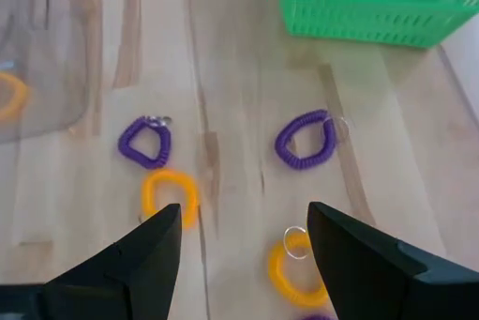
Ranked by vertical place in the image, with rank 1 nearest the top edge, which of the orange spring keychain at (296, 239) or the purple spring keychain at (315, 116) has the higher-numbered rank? the orange spring keychain
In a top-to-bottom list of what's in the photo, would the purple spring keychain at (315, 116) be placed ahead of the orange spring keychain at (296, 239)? yes
